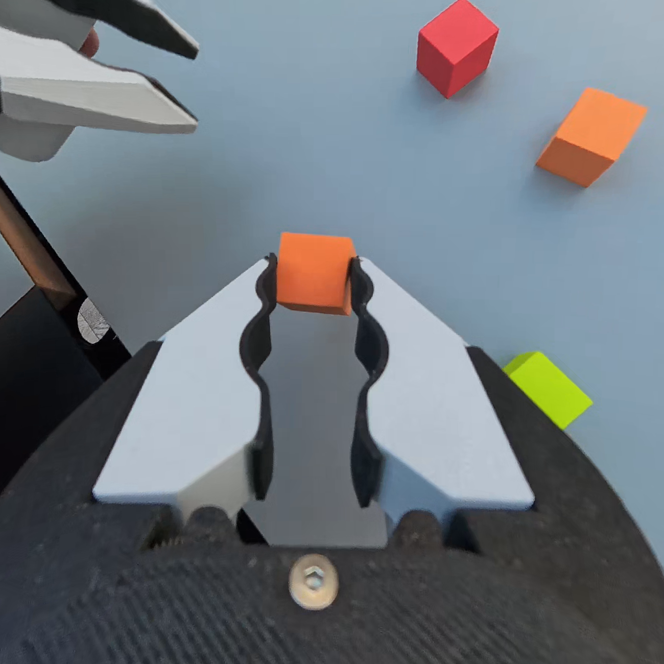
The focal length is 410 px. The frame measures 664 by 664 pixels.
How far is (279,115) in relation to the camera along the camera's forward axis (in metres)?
0.214

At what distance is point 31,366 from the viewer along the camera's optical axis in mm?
222

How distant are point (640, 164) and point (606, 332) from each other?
78mm

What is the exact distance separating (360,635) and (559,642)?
22mm

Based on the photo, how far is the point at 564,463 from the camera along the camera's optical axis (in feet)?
0.236

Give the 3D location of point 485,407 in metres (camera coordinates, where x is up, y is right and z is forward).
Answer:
(-0.014, 0.029, 0.081)

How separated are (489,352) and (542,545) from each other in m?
0.133

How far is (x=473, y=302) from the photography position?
0.190 m

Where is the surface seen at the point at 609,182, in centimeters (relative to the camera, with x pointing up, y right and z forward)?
(6.9, 12.5, 18.5)

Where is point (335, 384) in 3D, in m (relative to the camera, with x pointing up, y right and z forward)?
(-0.023, 0.001, 0.196)

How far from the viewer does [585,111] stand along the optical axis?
0.542ft

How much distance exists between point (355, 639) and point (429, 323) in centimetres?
6.7

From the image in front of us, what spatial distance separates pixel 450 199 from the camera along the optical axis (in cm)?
19.6

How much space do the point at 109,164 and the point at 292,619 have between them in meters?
0.254

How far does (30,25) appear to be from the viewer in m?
0.146

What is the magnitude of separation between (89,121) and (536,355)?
0.600ft

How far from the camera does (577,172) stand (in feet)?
0.589

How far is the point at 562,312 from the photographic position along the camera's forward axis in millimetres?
184
